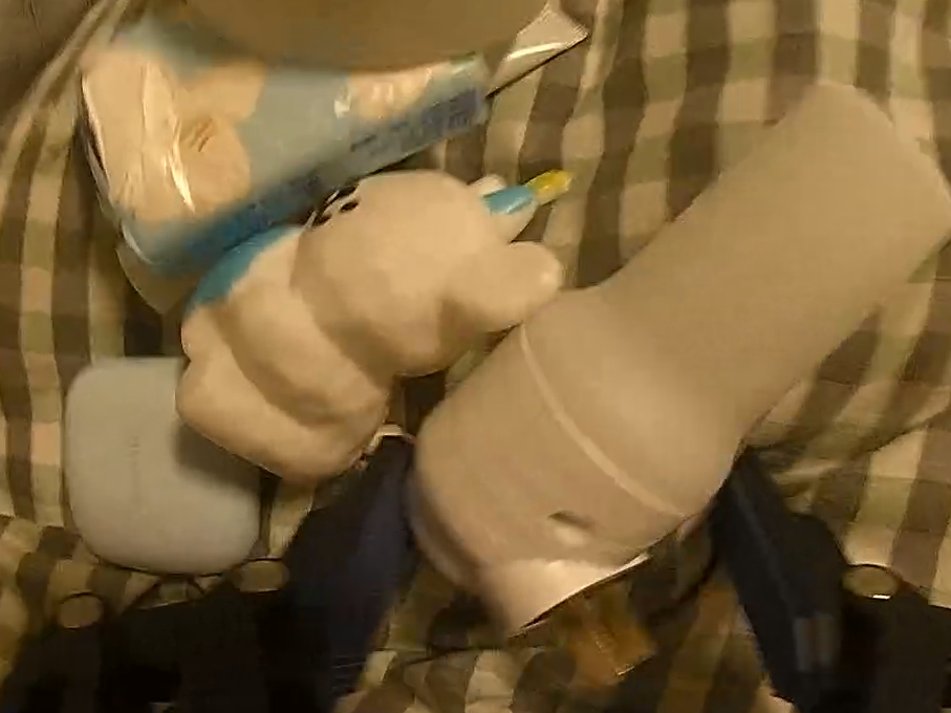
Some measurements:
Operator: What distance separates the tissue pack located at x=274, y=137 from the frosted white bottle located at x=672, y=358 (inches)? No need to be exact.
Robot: They're about 3 inches apart.
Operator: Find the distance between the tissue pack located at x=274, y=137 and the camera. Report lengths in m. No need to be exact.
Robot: 0.12 meters from the camera.
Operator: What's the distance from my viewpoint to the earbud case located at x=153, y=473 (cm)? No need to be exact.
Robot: It's roughly 12 centimeters from the lens.
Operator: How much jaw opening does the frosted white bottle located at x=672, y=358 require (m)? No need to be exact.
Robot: Somewhere near 0.03 meters.
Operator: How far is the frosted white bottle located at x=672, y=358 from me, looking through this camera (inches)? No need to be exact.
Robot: 4 inches from the camera.
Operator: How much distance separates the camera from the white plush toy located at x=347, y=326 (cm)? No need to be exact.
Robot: Approximately 11 centimeters.
